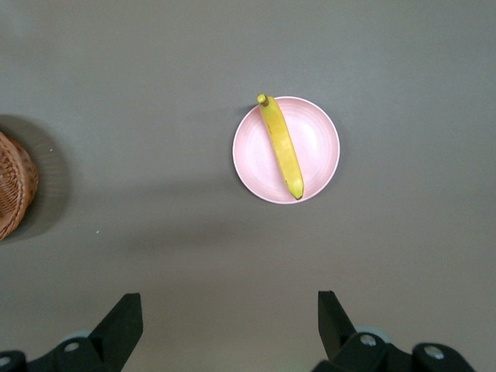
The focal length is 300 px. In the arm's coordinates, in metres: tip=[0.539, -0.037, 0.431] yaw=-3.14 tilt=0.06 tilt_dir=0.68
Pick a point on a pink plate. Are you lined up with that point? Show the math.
Pink plate: at (312, 131)
Spot straight below the gripper: (251, 186)
Error right in the image ~ 0.114 m
Error up in the image ~ 0.101 m
Image right, in the arm's axes = (cos(yaw), sin(yaw)) = (cos(-3.14), sin(-3.14)) = (-1.000, -0.002)
Image up, in the arm's axes = (-sin(yaw), cos(yaw)) = (0.002, -1.000)
Move = error right * image right + error up * image up = 0.114 * (-1.000, -0.002) + 0.101 * (0.002, -1.000) = (-0.114, -0.101) m
Target = tip + move = (0.539, -0.037) + (-0.114, -0.101) = (0.425, -0.138) m
Distance to move = sqrt((-0.114)**2 + (-0.101)**2) = 0.152 m
Lined up (within 0.02 m)? 0.152 >= 0.02, so no
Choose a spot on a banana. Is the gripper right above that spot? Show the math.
Banana: at (273, 116)
Spot straight below the gripper: (251, 186)
Error right in the image ~ 0.039 m
Error up in the image ~ 0.126 m
Image right, in the arm's axes = (cos(yaw), sin(yaw)) = (cos(-3.14), sin(-3.14)) = (-1.000, -0.002)
Image up, in the arm's axes = (-sin(yaw), cos(yaw)) = (0.002, -1.000)
Move = error right * image right + error up * image up = 0.039 * (-1.000, -0.002) + 0.126 * (0.002, -1.000) = (-0.039, -0.126) m
Target = tip + move = (0.539, -0.037) + (-0.039, -0.126) = (0.500, -0.163) m
Distance to move = sqrt((-0.039)**2 + (-0.126)**2) = 0.132 m
Lined up (within 0.02 m)? 0.132 >= 0.02, so no
